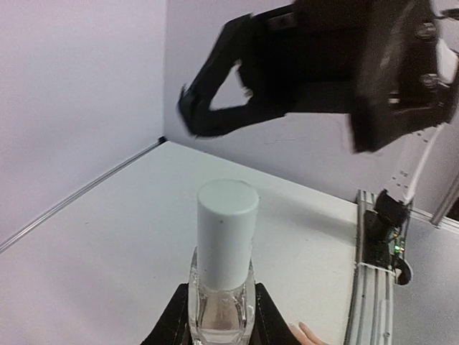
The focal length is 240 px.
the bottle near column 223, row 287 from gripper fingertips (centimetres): 3
